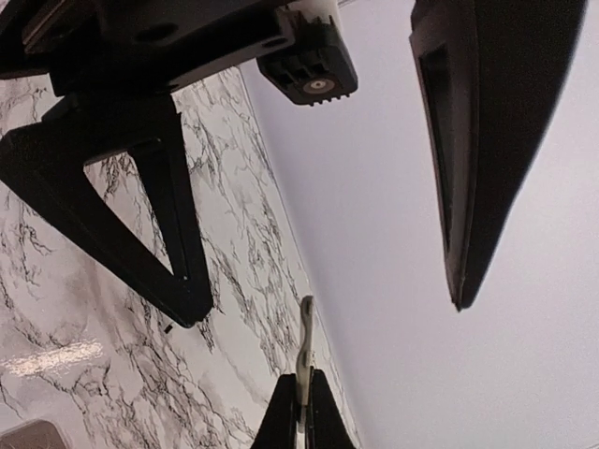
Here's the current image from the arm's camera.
3D dist the spot at pixel (28, 251) to the spot at pixel (228, 346)	253 millimeters
distance camera to the spot at pixel (153, 60)	82 millimeters
the spot at pixel (28, 251)-to-spot at pixel (400, 123) depth gap	411 millimeters
closer to camera (the spot at pixel (228, 346) vs the spot at pixel (107, 372))	the spot at pixel (107, 372)
the spot at pixel (387, 301) range from camera	610 millimeters
the spot at pixel (425, 59) distance from lens	67 millimeters
true distance the spot at pixel (425, 59) to the spot at pixel (153, 60)	75 millimeters
